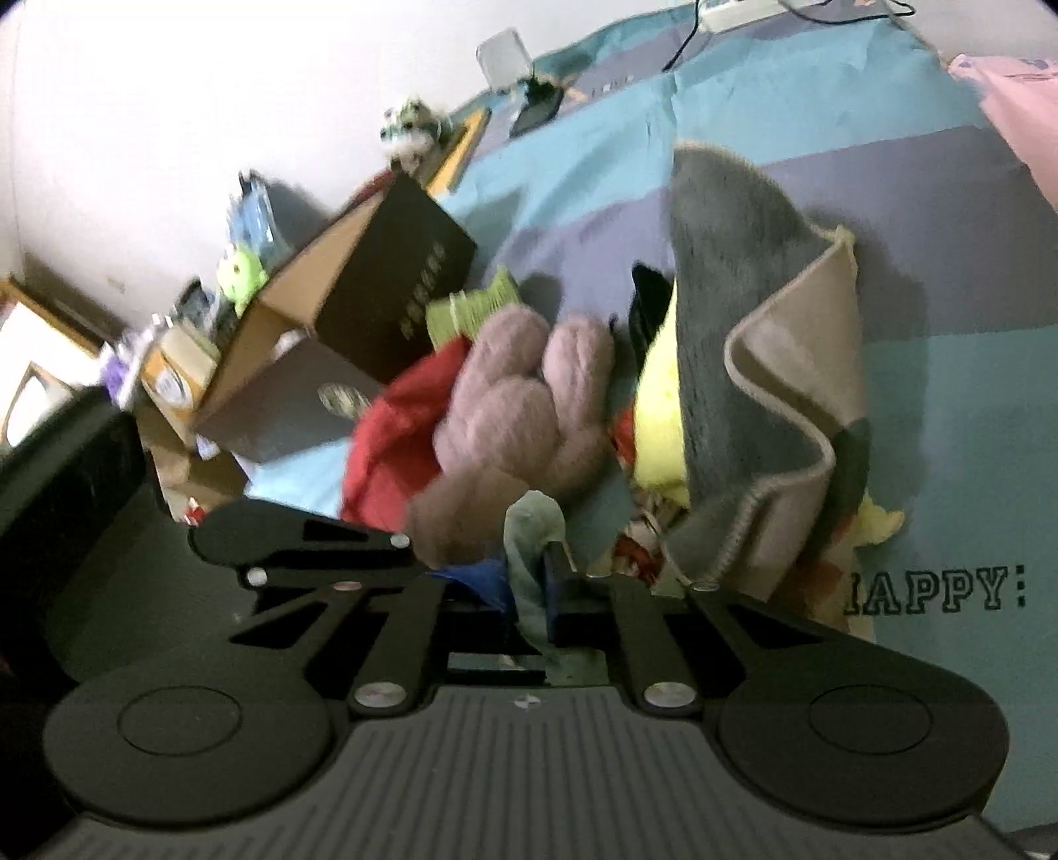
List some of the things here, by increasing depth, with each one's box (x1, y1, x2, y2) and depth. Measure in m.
- yellow plush toy: [633, 284, 690, 507], 0.183 m
- pink plush toy: [405, 305, 614, 568], 0.230 m
- red cloth: [340, 337, 471, 533], 0.238 m
- dark cardboard box: [193, 174, 476, 462], 0.296 m
- bright green plush toy: [216, 244, 268, 317], 0.774 m

